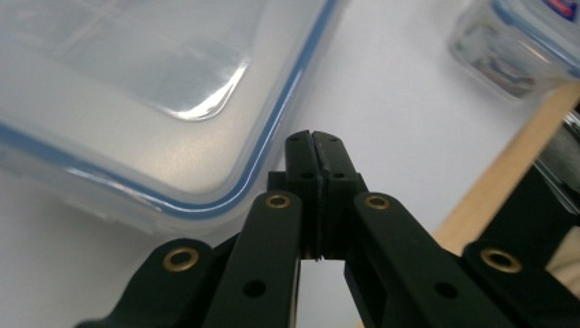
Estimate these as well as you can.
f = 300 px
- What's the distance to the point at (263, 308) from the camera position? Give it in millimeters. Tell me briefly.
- Around 48 mm.
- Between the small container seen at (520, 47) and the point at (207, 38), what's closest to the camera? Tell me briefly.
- The point at (207, 38) is closer to the camera.
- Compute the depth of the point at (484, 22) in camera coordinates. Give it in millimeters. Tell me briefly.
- I'd estimate 217 mm.
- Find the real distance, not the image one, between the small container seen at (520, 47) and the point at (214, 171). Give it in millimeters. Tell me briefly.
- approx 234 mm
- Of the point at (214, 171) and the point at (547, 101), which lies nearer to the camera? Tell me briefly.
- It's the point at (214, 171).
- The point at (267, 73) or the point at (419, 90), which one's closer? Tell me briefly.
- Closer: the point at (267, 73)
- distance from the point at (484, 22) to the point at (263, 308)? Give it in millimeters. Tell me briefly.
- Approximately 258 mm.
